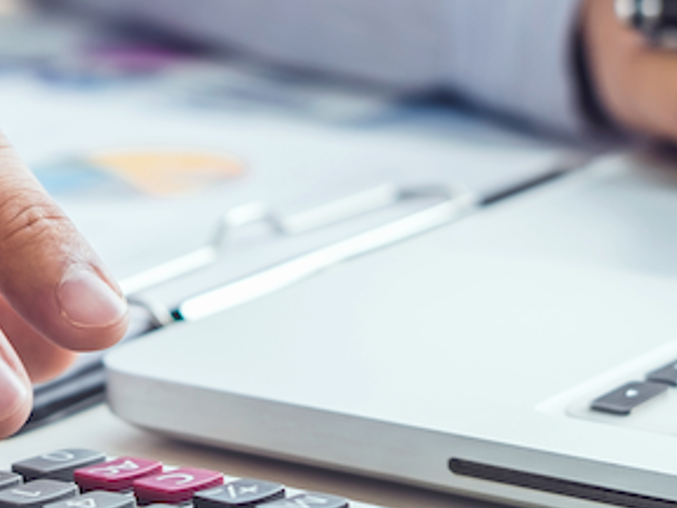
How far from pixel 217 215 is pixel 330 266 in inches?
2.8

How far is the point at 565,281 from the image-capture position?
0.49 m

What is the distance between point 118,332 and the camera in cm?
39

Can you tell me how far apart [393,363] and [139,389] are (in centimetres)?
6

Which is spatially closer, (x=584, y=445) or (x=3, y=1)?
(x=584, y=445)

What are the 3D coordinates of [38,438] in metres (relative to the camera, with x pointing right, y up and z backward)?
(-0.07, -0.05, -0.44)

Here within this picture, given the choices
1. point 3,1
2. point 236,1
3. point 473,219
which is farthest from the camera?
point 3,1

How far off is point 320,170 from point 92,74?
0.73 feet

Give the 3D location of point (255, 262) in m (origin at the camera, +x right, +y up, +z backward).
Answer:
(-0.02, 0.00, -0.52)

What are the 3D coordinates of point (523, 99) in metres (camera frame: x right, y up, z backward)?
(0.07, 0.06, -0.73)

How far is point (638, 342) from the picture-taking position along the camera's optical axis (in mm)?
441

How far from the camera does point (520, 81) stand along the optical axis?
732 millimetres

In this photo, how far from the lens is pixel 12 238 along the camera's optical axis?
0.39m

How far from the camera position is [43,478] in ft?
1.17

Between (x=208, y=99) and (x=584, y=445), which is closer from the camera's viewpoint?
(x=584, y=445)

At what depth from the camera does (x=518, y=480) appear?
38 cm

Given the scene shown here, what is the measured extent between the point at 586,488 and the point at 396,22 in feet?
1.47

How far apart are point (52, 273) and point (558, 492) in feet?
0.38

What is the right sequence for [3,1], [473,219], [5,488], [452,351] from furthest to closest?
1. [3,1]
2. [473,219]
3. [452,351]
4. [5,488]

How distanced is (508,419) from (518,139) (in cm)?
34

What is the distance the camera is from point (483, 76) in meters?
0.75

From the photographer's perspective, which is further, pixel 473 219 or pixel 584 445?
pixel 473 219

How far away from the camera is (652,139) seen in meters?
0.69
